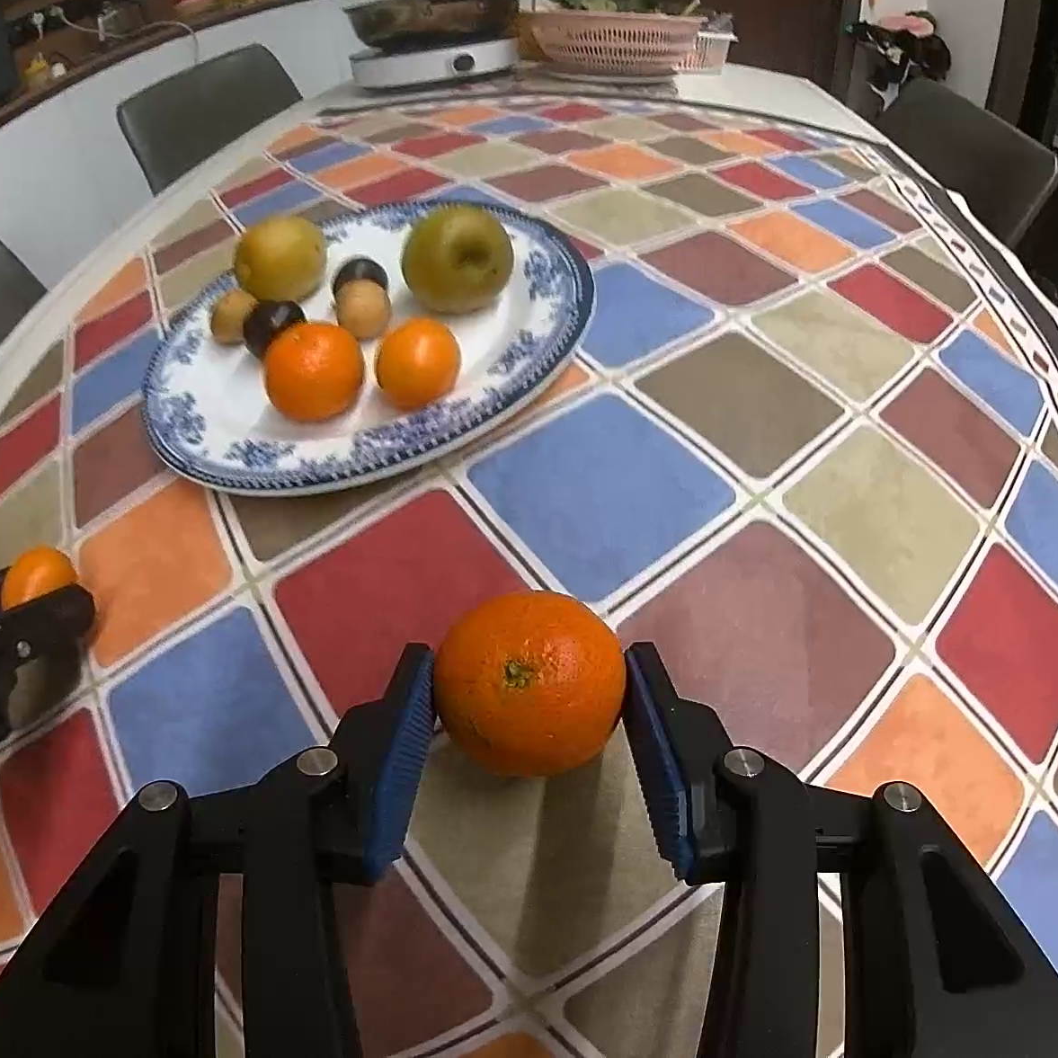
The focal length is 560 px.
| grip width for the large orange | 0.038 m |
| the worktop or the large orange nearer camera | the large orange |
